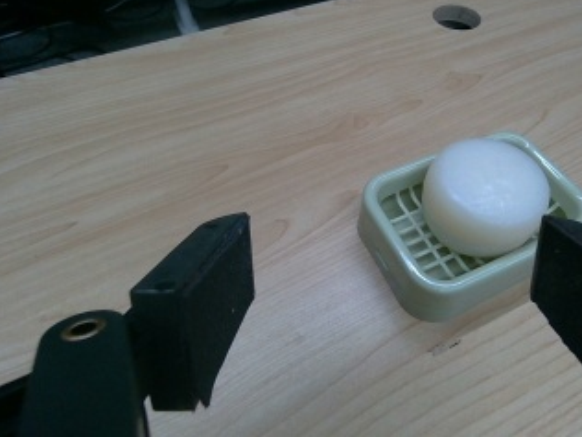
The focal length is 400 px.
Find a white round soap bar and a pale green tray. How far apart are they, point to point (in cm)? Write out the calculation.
White round soap bar: at (485, 196), depth ≈ 20.3 cm
Pale green tray: at (441, 281), depth ≈ 19.7 cm
Gap in the image plane ≈ 4.8 cm
Depth gap = 20.3 - 19.7 = 0.6 cm
Straight-line distance = √(gap in the image plane² + depth gap²) = √(4.8² + 0.6²) = 4.8 cm
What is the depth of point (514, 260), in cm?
20.4
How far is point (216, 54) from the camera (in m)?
0.350
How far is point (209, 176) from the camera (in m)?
0.270
